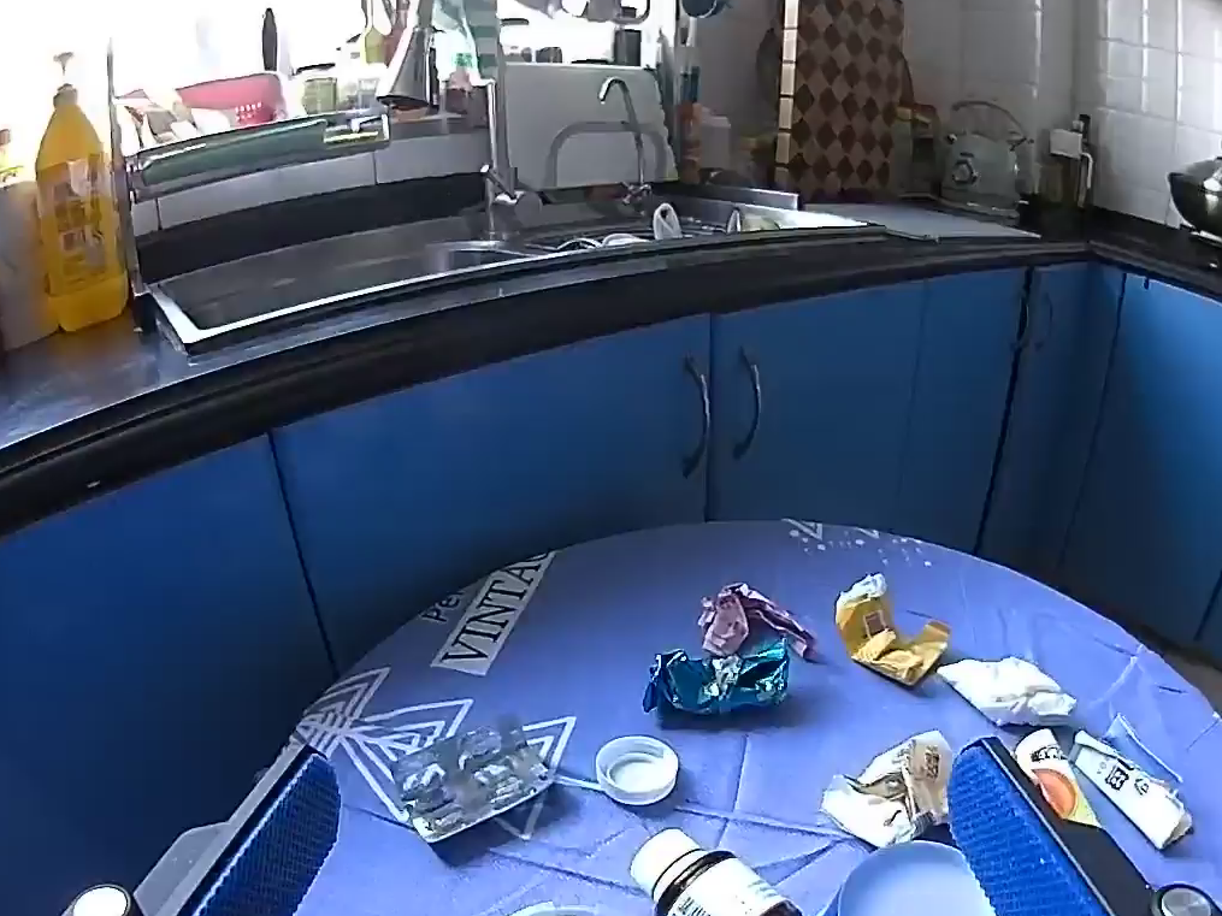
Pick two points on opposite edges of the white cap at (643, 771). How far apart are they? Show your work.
Actual size ≈ 4.2 cm
Endpoints: (595, 771), (678, 771)
Size in the image = 678 − 595 = 83 px
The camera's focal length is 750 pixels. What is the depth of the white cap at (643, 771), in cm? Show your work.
Distance from the camera = focal length × actual size / size in the image = 750 × 4.2 / 83 = 38.0 cm
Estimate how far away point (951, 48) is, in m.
1.410
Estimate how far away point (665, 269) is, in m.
0.560
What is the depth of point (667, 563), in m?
0.535
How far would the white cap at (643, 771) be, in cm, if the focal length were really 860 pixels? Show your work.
Distance from the camera = focal length × actual size / size in the image = 860 × 4.2 / 83 = 43.5 cm
